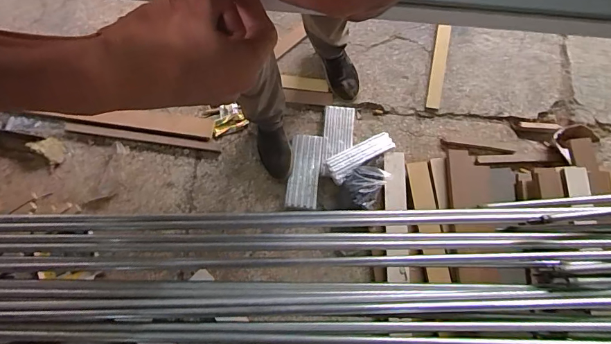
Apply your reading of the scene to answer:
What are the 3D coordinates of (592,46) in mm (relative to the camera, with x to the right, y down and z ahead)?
(998, -435, 1357)

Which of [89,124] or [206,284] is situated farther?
[89,124]

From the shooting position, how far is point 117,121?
1.23 m

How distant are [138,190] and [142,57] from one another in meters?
1.07

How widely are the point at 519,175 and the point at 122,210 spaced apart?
1193mm

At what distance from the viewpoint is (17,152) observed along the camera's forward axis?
121.9 cm

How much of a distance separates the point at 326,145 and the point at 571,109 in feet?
2.74

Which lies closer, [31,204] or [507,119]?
[31,204]

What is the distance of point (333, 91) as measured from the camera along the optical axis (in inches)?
49.53

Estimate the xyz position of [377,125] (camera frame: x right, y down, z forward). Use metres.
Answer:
(0.233, -0.149, 1.258)

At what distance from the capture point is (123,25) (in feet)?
0.72

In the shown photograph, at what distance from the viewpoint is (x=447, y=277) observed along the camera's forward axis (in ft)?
3.66

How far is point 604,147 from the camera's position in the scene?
123.6 centimetres

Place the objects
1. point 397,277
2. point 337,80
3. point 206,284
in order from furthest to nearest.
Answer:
point 337,80 > point 397,277 > point 206,284

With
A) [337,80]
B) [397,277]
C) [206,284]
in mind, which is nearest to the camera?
[206,284]

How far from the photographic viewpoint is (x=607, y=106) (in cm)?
129.6

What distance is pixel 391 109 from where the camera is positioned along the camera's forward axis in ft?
4.16

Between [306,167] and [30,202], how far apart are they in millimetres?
833

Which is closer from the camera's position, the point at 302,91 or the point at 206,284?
the point at 206,284

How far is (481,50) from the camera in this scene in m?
1.33

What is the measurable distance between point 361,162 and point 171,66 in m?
0.97

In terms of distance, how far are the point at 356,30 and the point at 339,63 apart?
0.598ft

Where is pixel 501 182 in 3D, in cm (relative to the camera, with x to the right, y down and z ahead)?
(59.2, 3.2, 118.1)
